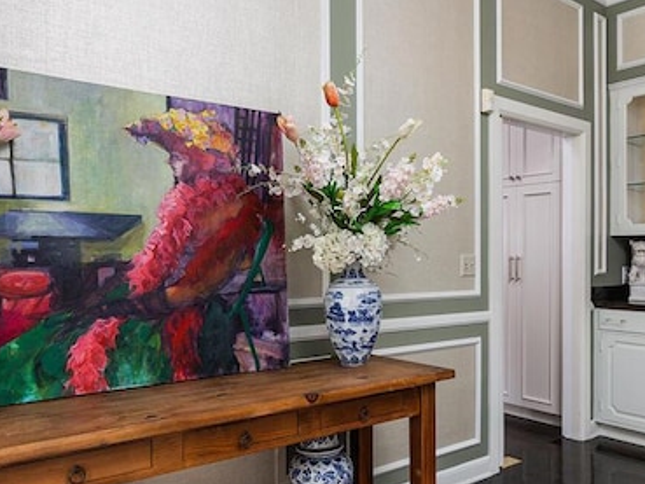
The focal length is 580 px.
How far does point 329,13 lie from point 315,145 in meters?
0.84

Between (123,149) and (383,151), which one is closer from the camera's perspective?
(123,149)

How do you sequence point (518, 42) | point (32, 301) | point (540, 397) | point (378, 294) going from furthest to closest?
point (540, 397) → point (518, 42) → point (378, 294) → point (32, 301)

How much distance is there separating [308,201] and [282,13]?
825mm

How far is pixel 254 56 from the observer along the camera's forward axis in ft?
7.99

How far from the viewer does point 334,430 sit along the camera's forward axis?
77.3 inches

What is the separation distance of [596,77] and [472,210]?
1.72m

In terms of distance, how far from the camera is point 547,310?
166 inches

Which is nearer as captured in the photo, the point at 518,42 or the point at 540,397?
the point at 518,42

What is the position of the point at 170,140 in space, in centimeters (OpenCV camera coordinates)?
(-54, -36, 217)

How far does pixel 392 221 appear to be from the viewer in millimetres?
2221

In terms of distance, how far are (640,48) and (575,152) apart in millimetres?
875

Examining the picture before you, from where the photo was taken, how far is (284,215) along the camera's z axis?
244 cm

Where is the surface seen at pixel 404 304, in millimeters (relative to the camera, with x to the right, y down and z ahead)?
(422, 321, 2890)

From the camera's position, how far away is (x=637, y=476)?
3.15m

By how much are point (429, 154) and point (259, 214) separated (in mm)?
1105

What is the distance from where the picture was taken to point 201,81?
2.30 m

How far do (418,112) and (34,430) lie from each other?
7.24ft

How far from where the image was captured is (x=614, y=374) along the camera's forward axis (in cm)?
378

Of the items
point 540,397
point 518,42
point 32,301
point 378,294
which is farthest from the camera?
point 540,397

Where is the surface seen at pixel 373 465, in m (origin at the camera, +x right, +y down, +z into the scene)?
(0.24, 1.06, 2.69)

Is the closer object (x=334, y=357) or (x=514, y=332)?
(x=334, y=357)

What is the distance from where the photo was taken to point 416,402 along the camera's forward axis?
2190mm
